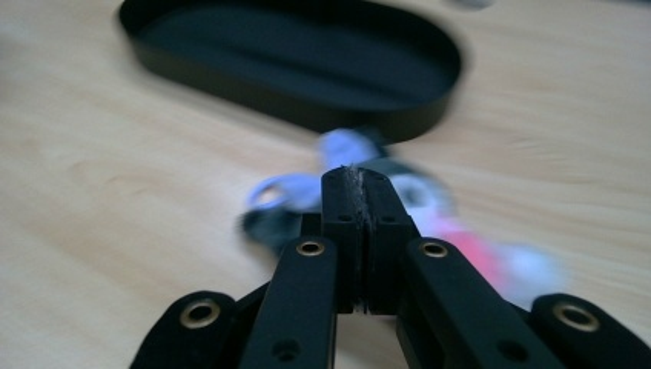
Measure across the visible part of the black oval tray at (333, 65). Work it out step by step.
Actual size ≈ 25.4 cm
Edge pixels: (129, 40), (457, 81)
Size in pixels = √((457 − 129)² + (81 − 40)²) = 331 px
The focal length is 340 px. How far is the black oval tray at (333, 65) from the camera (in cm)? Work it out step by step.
Depth = focal length × actual size / size in pixels = 340 × 25.4 / 331 = 26.1 cm
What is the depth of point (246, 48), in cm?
29.2
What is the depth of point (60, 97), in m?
0.249
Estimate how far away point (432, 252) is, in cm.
7.5
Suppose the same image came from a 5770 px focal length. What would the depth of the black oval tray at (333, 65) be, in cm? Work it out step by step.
Depth = focal length × actual size / size in pixels = 5770 × 25.4 / 331 = 442.8 cm
